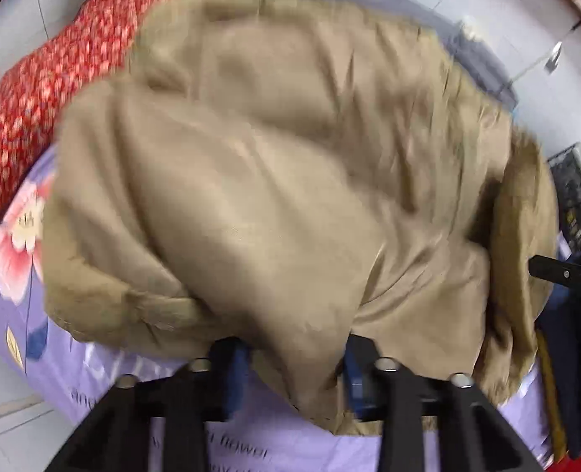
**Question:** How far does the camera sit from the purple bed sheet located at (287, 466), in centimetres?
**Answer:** Close to 16.4 cm.

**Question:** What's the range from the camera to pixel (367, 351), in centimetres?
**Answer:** I'd estimate 8.6 cm.

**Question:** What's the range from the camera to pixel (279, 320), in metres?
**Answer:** Close to 0.084 m.

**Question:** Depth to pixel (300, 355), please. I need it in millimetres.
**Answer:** Roughly 86 mm from the viewpoint.

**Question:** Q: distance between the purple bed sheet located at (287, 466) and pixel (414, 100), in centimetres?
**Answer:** It's about 33.5 cm.

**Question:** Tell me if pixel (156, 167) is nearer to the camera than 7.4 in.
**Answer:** Yes.

